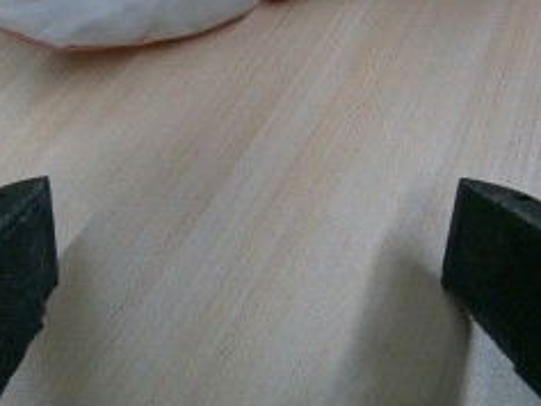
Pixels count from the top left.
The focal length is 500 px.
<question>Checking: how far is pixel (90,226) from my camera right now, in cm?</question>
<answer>10.5</answer>
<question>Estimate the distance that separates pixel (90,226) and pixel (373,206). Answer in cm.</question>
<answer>6.3</answer>
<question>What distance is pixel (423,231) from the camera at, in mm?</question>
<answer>115</answer>
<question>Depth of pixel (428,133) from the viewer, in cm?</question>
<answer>12.6</answer>
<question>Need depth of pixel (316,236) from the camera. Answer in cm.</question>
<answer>11.1</answer>
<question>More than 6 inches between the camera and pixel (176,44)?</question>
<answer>no</answer>
